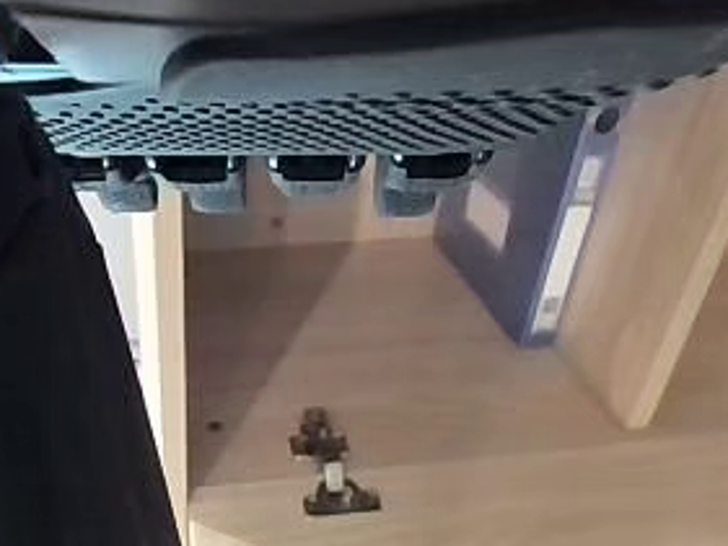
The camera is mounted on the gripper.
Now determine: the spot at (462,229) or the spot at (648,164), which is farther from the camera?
the spot at (462,229)
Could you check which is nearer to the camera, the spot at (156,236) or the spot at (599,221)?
the spot at (156,236)
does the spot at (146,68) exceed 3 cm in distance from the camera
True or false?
true
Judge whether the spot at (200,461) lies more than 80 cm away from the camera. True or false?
false
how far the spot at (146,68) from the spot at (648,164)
about 60.5 cm
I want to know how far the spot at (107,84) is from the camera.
about 6.4 cm
